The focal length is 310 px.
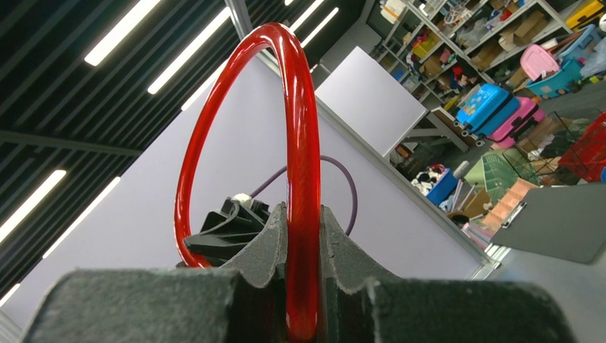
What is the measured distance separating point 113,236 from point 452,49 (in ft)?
17.007

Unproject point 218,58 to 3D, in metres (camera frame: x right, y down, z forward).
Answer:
(-0.939, -1.201, 3.200)

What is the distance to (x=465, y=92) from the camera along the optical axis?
197.30 inches

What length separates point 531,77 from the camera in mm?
3335

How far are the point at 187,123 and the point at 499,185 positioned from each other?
1.823 m

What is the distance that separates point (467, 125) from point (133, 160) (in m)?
3.285

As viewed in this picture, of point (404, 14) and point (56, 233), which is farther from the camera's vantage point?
point (404, 14)

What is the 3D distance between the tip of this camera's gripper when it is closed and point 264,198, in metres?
0.720

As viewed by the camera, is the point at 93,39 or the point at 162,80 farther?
the point at 162,80

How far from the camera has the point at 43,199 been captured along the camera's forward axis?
8.408ft

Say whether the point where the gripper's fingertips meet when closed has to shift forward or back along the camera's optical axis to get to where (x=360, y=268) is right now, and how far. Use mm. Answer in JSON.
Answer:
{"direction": "back", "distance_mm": 69}

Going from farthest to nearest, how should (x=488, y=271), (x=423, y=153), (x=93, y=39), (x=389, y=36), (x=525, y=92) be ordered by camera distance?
1. (x=389, y=36)
2. (x=423, y=153)
3. (x=525, y=92)
4. (x=93, y=39)
5. (x=488, y=271)

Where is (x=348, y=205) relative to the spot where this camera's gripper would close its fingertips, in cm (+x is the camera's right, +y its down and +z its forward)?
(11.1, 6.8, 70.4)

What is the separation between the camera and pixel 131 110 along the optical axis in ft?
8.722

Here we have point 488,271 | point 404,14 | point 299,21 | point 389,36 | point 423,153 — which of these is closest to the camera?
point 488,271

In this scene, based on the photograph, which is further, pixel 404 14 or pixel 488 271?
pixel 404 14

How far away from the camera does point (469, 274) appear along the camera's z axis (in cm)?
86.5

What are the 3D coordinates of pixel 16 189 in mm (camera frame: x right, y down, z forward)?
(-2136, 106, 2232)

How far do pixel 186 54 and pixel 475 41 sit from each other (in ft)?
12.767

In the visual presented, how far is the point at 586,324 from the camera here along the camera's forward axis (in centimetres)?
54.4

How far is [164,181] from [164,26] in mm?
2007

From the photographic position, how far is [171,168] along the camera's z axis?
85.2 centimetres

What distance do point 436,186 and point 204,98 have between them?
8.524 feet

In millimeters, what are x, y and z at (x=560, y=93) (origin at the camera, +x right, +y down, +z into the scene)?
(2491, -797, 3021)

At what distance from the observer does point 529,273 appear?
0.721 metres

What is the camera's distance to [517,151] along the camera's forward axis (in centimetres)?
247.9

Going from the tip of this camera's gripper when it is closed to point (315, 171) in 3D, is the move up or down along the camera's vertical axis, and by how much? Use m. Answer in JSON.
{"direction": "up", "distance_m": 0.019}
